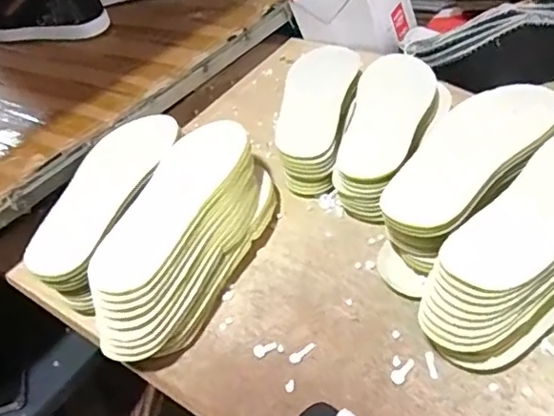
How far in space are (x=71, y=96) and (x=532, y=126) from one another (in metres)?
0.54

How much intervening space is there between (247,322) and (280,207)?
0.16 metres

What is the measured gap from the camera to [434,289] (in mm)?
433

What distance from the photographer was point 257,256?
57.1 cm

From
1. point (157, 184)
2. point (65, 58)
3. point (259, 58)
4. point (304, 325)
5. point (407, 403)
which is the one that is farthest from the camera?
point (259, 58)

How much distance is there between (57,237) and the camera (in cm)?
49.3

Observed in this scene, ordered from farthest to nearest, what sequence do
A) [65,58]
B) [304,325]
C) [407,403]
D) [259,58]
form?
[259,58]
[65,58]
[304,325]
[407,403]

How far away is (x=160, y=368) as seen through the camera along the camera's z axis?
487 millimetres

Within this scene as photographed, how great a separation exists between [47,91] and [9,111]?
0.184ft

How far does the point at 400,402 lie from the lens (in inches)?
17.52

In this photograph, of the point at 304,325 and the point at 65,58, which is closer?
the point at 304,325

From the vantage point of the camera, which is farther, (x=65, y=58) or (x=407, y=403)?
(x=65, y=58)

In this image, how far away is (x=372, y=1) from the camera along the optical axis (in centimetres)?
82.4

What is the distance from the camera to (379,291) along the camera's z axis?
0.53m

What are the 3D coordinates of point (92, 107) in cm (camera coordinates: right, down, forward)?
(-22.7, -12.4, 66.8)

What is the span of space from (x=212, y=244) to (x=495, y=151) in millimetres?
270

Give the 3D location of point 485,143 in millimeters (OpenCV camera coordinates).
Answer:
(190, -59, 514)

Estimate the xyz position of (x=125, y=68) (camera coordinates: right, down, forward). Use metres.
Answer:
(-0.208, -0.191, 0.742)

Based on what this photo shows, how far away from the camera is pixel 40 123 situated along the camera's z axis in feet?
2.15

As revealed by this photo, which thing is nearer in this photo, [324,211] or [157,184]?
[157,184]

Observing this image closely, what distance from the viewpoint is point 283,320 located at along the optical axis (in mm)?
506

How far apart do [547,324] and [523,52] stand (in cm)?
40.2

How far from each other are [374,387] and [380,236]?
169 millimetres
